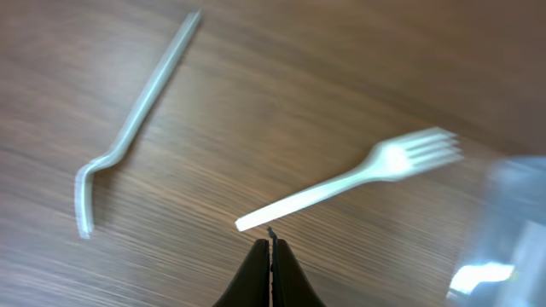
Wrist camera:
How far away from the viewer does the point at (x=407, y=250) sit in metres?
Answer: 0.221
Measure the straight-line distance from the point at (x=479, y=230) to the point at (x=118, y=18). (in metres)
Answer: 0.326
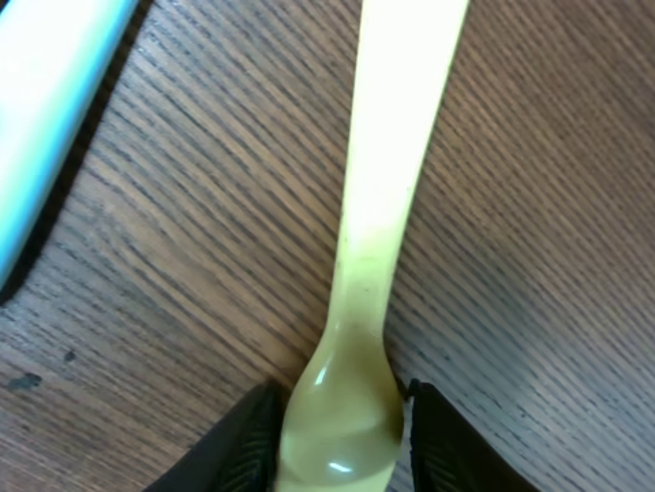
How far away from the viewer does the point at (x=325, y=253) sit in metres?
Answer: 0.094
Measure the straight-line distance from the point at (x=420, y=392) to the point at (x=240, y=237). (in metres)
Answer: 0.047
